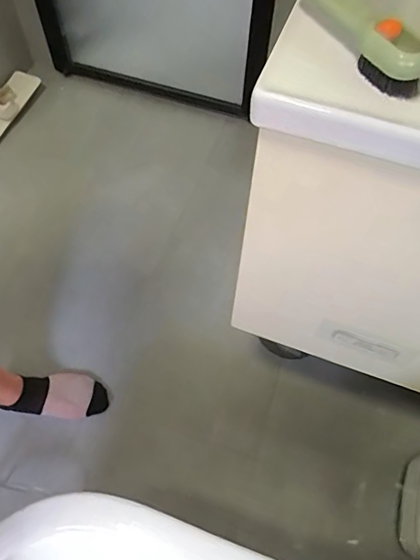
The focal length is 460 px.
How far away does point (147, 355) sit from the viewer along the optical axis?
1245mm

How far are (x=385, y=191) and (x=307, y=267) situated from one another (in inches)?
7.81

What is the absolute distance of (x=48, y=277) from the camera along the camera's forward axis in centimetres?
134.4

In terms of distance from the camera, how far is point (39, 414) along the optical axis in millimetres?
1071

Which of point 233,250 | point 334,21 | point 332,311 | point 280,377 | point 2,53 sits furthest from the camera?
point 2,53

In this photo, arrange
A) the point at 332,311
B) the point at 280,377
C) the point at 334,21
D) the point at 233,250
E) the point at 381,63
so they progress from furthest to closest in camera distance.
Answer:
the point at 233,250
the point at 280,377
the point at 332,311
the point at 334,21
the point at 381,63

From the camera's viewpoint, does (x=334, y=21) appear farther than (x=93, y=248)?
No

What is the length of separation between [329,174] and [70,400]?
33.83 inches

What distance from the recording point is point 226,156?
1.477 metres

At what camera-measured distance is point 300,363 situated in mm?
1185

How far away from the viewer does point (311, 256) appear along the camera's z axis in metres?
0.613

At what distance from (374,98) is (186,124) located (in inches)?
48.99

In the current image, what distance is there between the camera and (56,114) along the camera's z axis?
1631 millimetres

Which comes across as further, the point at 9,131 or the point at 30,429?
the point at 9,131

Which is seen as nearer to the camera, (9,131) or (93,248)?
(93,248)

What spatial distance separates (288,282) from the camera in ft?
2.222

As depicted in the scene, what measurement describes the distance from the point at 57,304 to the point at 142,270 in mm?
257

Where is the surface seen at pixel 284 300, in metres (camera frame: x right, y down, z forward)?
(0.116, 0.031, 0.713)

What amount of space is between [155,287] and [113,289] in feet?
0.416

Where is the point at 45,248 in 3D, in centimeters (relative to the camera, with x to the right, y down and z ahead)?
(-49.4, -9.5, 137.6)

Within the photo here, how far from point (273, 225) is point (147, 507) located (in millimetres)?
425

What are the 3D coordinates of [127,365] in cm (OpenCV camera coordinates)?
(-21.9, 22.5, 123.2)

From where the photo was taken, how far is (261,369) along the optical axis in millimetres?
1205
